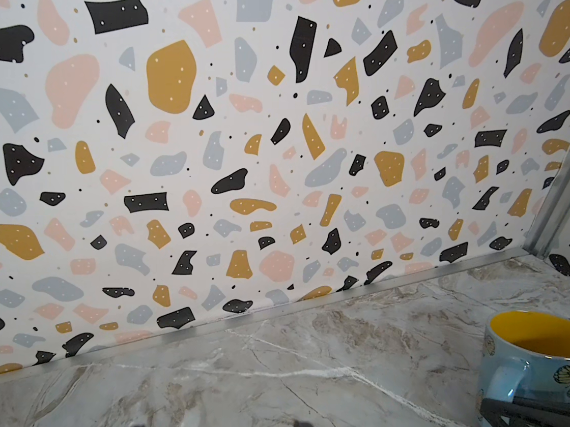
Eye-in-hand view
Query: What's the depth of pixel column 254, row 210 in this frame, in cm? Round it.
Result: 48
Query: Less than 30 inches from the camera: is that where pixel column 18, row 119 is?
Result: Yes
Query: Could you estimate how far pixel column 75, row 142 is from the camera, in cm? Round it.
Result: 34
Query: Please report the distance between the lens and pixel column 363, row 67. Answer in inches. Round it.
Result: 18
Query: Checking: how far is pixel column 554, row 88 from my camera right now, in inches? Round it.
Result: 23
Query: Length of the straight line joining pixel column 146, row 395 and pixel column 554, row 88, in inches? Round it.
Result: 27
